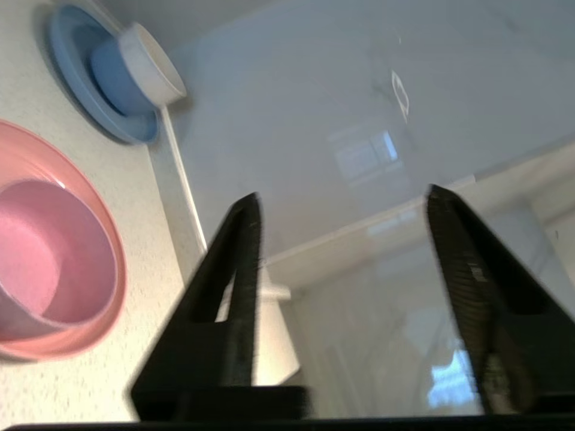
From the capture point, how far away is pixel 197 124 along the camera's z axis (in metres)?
0.635

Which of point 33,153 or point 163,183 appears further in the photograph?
point 163,183

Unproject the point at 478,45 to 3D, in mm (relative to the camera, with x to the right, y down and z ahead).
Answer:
(268, -239, 534)

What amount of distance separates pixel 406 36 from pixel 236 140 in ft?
0.974

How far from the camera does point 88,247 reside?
33.3 cm

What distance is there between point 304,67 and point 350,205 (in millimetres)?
234

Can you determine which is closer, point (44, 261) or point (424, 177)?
point (44, 261)

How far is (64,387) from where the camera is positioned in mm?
307

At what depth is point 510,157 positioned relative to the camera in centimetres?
48.7

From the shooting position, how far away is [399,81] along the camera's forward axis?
0.553 meters

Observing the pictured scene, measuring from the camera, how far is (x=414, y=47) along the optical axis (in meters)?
0.560

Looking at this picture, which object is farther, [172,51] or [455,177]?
[172,51]

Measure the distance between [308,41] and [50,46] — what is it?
34.9cm

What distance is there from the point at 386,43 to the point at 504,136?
0.218 m

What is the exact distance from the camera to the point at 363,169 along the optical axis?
1.758 ft

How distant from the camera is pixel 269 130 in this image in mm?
593

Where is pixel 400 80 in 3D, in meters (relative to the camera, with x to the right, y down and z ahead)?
(0.162, -0.193, 0.553)

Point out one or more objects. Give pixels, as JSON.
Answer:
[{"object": "pink plate", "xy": [91, 337]}]
